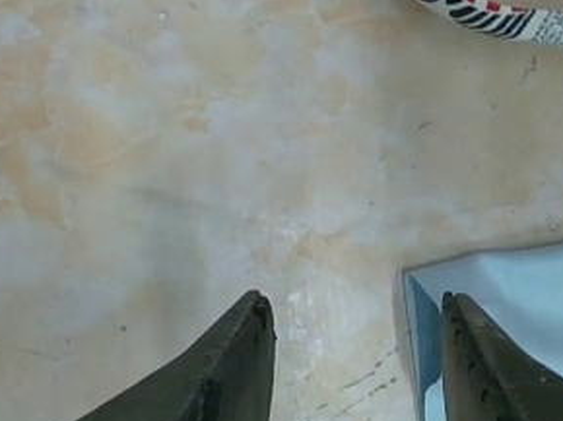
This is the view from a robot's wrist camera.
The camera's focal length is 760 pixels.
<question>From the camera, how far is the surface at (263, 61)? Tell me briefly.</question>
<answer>Looking through the camera, the surface at (263, 61) is about 21.3 cm away.</answer>
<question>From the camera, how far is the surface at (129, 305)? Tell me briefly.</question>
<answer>Looking through the camera, the surface at (129, 305) is about 19.6 cm away.</answer>
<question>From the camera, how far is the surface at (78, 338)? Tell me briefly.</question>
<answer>Looking through the camera, the surface at (78, 338) is about 19.1 cm away.</answer>
